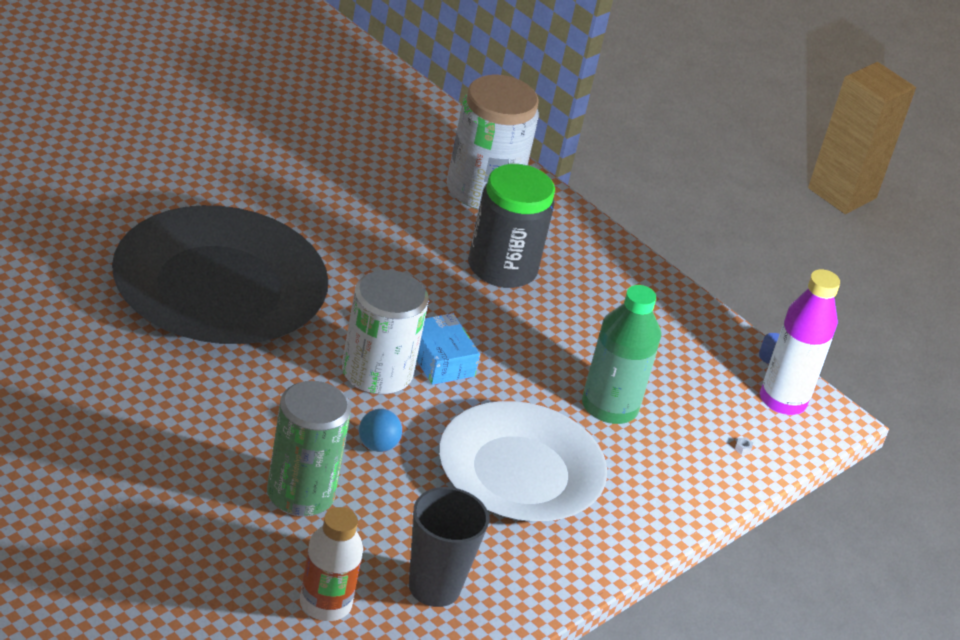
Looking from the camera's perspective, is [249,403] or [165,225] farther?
[165,225]

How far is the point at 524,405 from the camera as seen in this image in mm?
2284

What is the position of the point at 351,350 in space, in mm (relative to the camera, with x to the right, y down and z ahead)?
(-130, 31, 2265)

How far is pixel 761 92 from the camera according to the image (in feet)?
14.824

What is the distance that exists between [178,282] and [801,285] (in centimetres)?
191.9

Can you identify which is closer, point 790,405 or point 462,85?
point 790,405

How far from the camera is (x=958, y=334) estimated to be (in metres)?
4.025

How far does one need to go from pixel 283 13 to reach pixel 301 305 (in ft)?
1.879

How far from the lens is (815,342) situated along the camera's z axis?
2306 millimetres

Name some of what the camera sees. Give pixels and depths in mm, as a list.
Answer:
- bottle (332, 566): 1997 mm
- cup (444, 543): 2010 mm

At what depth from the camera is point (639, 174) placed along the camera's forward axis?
13.882 ft

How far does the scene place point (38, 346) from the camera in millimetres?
2254

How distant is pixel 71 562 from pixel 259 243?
503mm

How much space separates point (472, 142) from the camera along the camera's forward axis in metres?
2.494

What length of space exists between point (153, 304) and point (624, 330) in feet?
1.596

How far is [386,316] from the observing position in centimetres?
221.5

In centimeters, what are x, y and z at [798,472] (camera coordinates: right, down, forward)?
(32.7, 15.6, 230.5)

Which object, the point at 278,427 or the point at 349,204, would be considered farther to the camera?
the point at 349,204
